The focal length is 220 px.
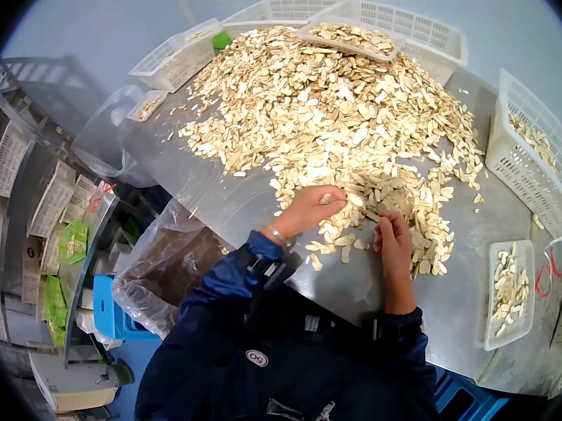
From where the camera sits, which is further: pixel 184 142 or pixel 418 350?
pixel 184 142

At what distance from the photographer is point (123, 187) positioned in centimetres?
175.6

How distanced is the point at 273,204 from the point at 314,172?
4.86 inches

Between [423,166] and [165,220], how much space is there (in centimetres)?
81.4

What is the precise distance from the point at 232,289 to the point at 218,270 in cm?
4.4

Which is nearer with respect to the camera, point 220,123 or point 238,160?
point 238,160

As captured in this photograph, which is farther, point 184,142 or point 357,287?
point 184,142

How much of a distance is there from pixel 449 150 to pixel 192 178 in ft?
2.504

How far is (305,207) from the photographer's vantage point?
14.48 inches

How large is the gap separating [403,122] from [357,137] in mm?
146

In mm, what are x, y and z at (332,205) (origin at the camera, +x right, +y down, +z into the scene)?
(91, -8, 374)

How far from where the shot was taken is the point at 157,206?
5.102 feet

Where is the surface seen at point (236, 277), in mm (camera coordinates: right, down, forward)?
(-76, 114, 349)

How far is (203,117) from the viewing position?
2.362ft

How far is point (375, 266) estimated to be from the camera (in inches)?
16.12

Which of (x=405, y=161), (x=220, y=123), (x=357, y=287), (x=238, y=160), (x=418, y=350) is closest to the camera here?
(x=418, y=350)

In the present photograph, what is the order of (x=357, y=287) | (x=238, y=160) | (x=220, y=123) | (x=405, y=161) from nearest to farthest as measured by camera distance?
(x=357, y=287)
(x=405, y=161)
(x=238, y=160)
(x=220, y=123)

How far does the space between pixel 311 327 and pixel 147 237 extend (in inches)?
23.92

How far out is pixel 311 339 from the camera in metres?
0.339

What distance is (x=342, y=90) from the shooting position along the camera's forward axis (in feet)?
1.552

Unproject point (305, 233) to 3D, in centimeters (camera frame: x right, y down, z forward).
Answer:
(5.5, 5.0, 47.3)

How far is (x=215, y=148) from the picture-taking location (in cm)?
62.0

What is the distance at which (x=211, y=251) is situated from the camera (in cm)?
111.1
